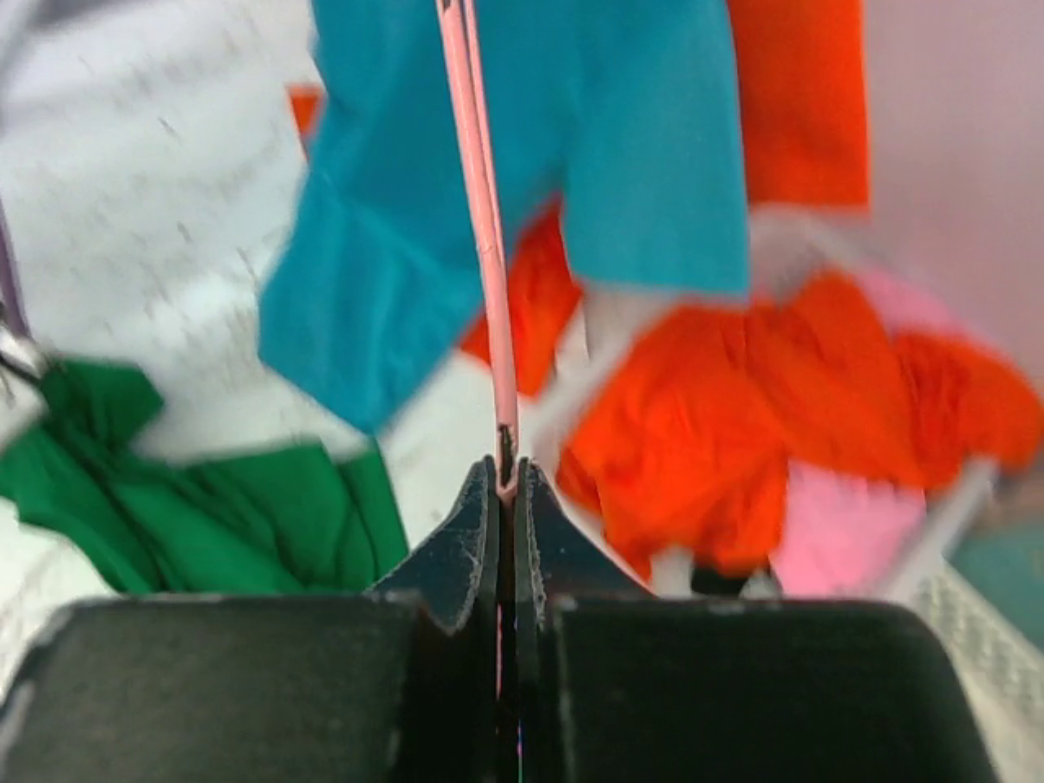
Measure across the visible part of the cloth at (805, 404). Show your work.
Actual size ≈ 33.5 cm
Edge pixels: (570, 495), (966, 343)
Size in the image = √((966 - 570)² + (495 - 343)²) = 424 px
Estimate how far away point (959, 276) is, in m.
0.49
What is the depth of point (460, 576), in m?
0.08
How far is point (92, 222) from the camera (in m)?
0.56
